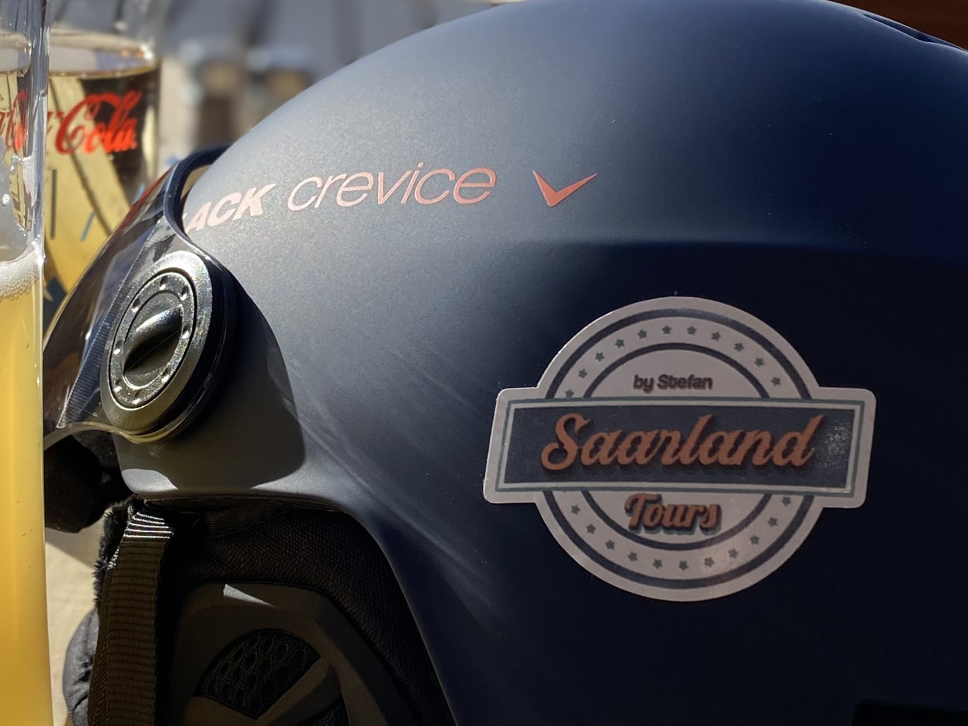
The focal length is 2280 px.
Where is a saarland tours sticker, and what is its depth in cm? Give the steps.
Position in the image: (682, 448)
Edges: (492, 448), (868, 448)
Apparent size = 868 − 492 = 376 px
Actual size ≈ 6.6 cm
Depth = focal length × actual size ÷ apparent size = 2280 × 6.6 ÷ 376 = 40.0 cm
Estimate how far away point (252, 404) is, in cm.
43.0
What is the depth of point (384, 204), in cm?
44.2
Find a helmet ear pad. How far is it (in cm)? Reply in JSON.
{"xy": [290, 709], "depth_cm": 41.5}
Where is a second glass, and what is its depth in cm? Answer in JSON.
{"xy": [97, 107], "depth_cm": 62.0}
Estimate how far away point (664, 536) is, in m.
0.398
